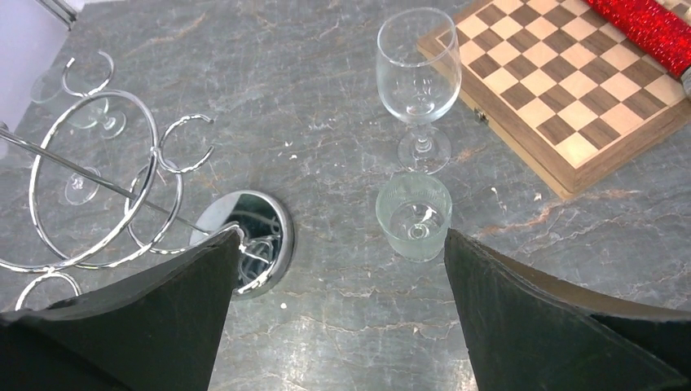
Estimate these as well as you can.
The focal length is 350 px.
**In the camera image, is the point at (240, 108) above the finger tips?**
yes

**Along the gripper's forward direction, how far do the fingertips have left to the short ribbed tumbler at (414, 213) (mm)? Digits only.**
174

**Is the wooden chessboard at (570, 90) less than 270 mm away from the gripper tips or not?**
no

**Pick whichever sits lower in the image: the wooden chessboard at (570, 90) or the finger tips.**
the finger tips

